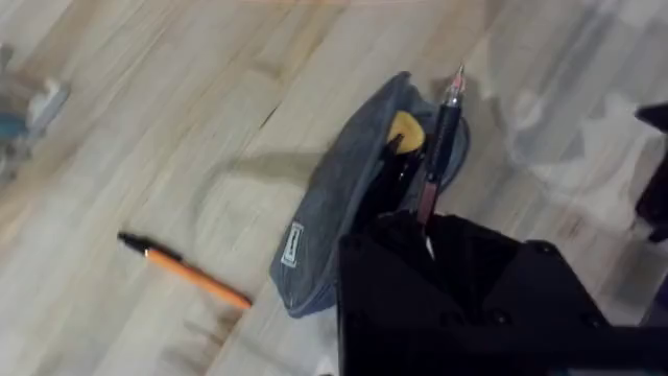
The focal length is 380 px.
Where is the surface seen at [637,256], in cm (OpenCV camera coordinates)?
(32.9, 6.9, 40.8)

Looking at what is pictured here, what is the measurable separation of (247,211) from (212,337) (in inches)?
5.08

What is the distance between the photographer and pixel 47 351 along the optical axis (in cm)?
36.7

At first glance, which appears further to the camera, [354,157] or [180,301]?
[180,301]

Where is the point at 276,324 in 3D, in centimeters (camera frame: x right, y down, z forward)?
(-5.5, 13.3, 38.1)

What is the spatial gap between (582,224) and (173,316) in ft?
1.43

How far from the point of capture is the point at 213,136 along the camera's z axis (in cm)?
38.7

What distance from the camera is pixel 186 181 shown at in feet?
1.25

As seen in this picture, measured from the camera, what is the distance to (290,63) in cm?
39.6

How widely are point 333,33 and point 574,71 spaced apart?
26.7cm

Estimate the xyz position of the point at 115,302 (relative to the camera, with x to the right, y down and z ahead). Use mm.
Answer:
(-211, 108, 372)

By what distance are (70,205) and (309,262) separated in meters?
0.25

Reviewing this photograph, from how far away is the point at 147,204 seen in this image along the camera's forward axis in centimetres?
37.9

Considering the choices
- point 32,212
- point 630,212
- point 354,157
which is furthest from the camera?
point 630,212

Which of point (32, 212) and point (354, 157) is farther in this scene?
point (32, 212)

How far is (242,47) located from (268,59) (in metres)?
0.03

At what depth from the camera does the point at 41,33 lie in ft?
1.25

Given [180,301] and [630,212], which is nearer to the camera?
[180,301]

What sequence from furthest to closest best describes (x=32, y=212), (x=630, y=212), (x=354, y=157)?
(x=630, y=212) → (x=32, y=212) → (x=354, y=157)

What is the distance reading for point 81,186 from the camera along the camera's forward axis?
1.233ft

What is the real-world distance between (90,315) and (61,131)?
18.4 cm

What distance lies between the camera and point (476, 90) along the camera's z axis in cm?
40.8

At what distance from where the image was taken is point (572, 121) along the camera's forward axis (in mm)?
413
